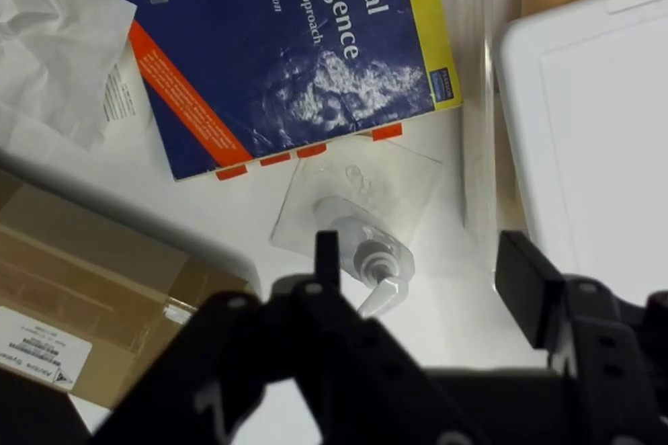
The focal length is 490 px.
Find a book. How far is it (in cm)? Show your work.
Pixel: (292, 50)
Opposite edges: (140, 70), (441, 6)
Apparent span = sqrt((441 - 140)^2 + (70 - 6)^2) = 308 px
True span: about 24.1 cm
Distance from the camera = focal length * true span / apparent span = 490 * 24.1 / 308 = 38.3 cm
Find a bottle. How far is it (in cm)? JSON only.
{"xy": [376, 257], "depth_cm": 32.2}
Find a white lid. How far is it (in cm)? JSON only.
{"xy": [627, 66], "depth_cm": 32.9}
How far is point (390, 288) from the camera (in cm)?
28.4
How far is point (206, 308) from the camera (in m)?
0.114
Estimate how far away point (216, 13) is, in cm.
37.9
